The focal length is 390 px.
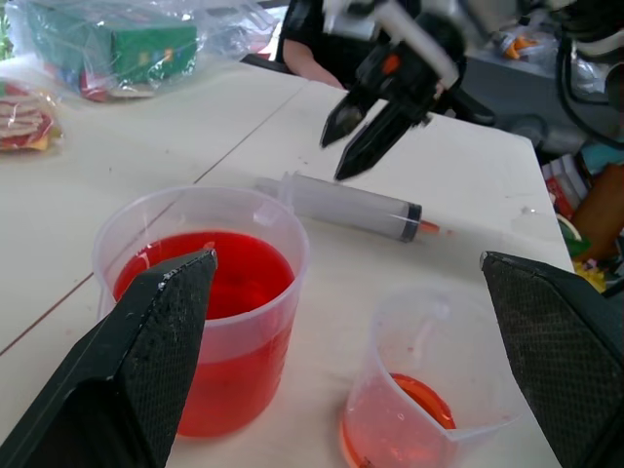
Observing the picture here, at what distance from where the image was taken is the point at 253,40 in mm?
657

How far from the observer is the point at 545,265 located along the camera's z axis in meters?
0.080

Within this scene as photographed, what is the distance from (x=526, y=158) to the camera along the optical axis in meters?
0.570

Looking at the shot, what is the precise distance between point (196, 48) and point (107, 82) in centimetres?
15.5

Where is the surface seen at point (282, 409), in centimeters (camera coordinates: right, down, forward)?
(-1.6, 9.5, 20.9)

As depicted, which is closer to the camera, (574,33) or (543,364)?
(543,364)

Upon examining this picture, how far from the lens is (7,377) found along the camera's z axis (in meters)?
0.202

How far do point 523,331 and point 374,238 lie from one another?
263 mm

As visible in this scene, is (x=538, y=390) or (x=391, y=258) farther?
(x=391, y=258)

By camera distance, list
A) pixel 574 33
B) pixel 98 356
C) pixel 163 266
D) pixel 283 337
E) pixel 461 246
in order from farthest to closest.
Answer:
pixel 461 246 > pixel 574 33 > pixel 283 337 > pixel 163 266 > pixel 98 356

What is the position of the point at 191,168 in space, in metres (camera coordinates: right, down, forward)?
(-0.125, -0.070, 0.398)

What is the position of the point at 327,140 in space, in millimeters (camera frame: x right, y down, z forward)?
(12, -80, 324)

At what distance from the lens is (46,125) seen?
37.2 centimetres

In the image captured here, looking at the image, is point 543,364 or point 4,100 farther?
point 4,100

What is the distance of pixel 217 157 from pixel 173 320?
37.0 cm

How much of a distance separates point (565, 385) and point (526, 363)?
0.013 m

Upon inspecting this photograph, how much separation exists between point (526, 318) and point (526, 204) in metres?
0.431

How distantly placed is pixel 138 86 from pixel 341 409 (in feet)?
1.557

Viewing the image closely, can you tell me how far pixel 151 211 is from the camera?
19.0cm

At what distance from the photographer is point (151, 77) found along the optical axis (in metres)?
0.510

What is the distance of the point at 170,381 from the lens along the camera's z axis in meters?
0.071

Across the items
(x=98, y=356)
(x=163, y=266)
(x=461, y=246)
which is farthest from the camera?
(x=461, y=246)

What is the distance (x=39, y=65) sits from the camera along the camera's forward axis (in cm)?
49.9
